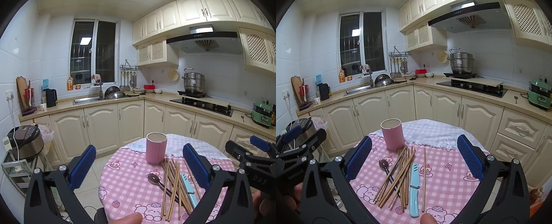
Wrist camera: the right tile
**What does the pink holder seen at [393, 136] measure across? (in m)**
0.078 m.

**Which of the pink holder seen at [393, 136] and the round table seen at [448, 165] is at the front, depth-wise?**
The round table.

**i need the depth for the white fringed cloth seen at [431, 134]
(in m)**
0.483 m.

